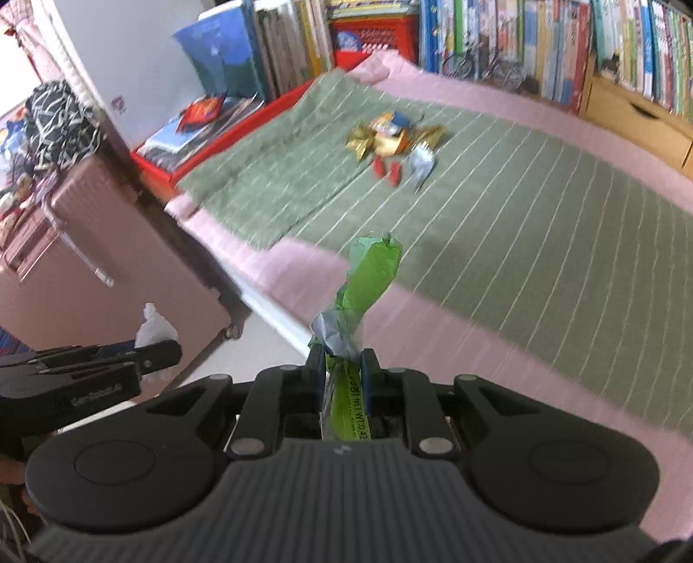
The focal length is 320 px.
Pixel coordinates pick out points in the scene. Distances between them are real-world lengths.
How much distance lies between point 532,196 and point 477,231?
100mm

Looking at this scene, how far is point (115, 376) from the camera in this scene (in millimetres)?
139

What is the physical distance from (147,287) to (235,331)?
0.399 meters

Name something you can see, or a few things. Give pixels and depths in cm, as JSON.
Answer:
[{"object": "green blanket", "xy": [519, 208], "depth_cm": 33.2}, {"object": "green wrapper", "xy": [368, 277], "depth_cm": 15.6}]

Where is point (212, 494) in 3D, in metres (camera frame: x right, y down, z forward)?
(-0.021, 0.036, 0.041)

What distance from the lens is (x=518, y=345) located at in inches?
9.89

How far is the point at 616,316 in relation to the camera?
235mm

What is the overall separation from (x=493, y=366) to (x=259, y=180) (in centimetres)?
38.7

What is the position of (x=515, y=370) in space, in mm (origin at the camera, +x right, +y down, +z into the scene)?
(148, 80, 240)

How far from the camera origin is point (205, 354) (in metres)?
1.079

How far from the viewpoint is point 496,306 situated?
276 mm

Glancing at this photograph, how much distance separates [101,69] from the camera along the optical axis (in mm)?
425

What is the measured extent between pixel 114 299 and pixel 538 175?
3.006 feet

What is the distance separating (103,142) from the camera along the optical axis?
54.0cm

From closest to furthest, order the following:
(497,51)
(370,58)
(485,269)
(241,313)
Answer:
(485,269)
(497,51)
(370,58)
(241,313)

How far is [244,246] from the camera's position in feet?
1.254

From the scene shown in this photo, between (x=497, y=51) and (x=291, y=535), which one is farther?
(x=497, y=51)

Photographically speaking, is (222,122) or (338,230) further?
(222,122)
